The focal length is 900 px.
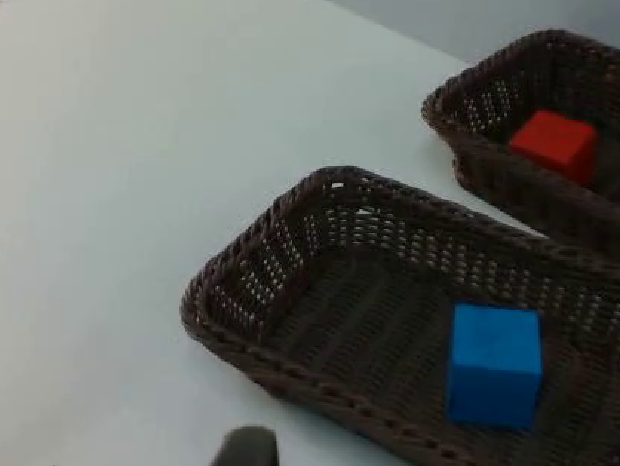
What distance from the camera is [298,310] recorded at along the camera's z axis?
607 mm

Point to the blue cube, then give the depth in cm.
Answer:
(496,365), 50.6 cm

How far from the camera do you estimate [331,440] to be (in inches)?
21.33

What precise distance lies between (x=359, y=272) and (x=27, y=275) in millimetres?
237

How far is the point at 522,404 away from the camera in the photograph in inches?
20.44

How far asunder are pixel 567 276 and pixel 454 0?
37.5 cm

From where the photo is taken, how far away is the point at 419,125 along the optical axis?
0.806 meters

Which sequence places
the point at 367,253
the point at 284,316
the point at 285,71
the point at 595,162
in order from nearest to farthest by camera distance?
the point at 284,316, the point at 367,253, the point at 595,162, the point at 285,71

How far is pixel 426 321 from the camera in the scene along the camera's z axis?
602 mm

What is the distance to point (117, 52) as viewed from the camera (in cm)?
89.4

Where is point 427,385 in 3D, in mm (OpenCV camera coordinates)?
(73, 95, 560)

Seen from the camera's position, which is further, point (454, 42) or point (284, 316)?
point (454, 42)

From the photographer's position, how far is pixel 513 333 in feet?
1.723

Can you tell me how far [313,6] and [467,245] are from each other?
1.491ft

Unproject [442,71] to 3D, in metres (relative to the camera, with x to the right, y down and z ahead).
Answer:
(0.129, -0.156, 0.876)

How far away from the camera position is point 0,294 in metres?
0.634

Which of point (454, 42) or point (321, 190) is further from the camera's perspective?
point (454, 42)

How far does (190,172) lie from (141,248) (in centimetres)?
9.9
